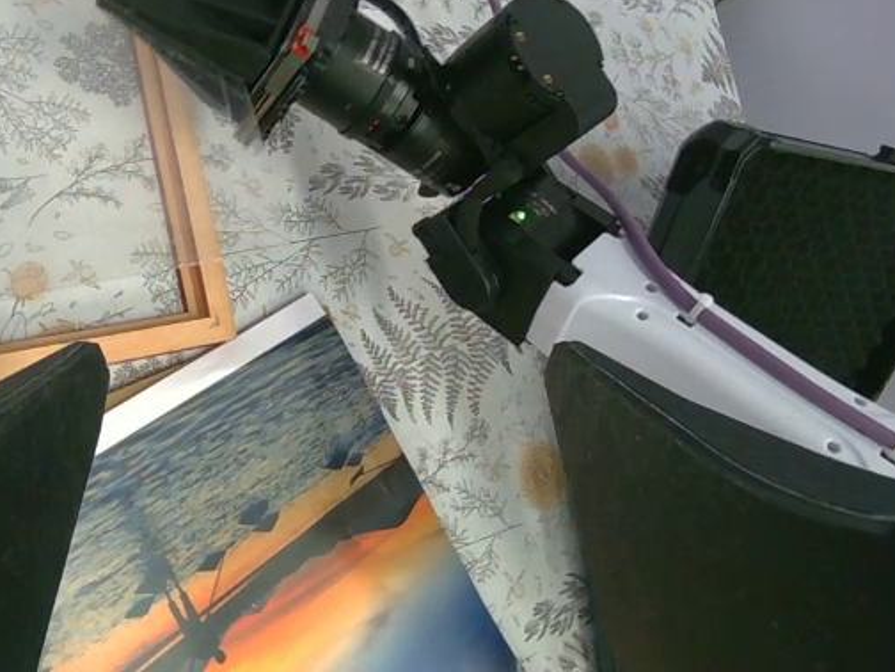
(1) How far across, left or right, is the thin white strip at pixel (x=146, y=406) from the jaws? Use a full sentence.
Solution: The TCP must translate sideways to align with the thin white strip at pixel (x=146, y=406), by 10.0 cm left.
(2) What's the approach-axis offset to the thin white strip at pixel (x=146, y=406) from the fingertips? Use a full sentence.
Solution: Along where the gripper points, the separation between its tips and the thin white strip at pixel (x=146, y=406) is 11.4 cm.
